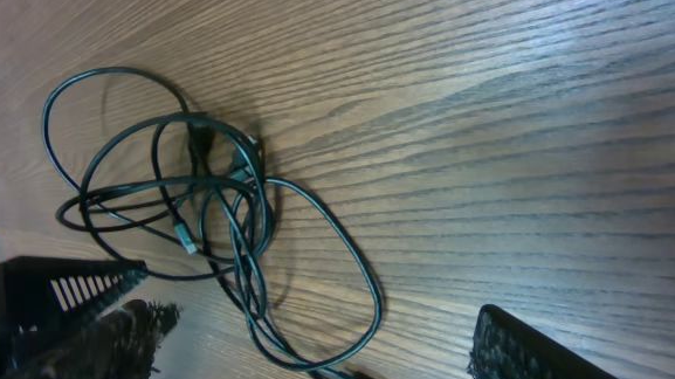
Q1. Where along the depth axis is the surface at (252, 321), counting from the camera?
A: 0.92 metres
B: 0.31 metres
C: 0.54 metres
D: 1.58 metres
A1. B

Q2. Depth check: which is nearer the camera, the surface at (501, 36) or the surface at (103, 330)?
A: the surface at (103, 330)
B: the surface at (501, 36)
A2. A

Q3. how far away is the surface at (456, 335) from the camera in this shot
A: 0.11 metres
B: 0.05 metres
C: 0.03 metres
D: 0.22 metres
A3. D

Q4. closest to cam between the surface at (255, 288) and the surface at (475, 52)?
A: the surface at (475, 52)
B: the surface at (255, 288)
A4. A

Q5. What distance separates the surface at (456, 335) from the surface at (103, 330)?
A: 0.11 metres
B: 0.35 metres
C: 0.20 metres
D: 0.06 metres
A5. C

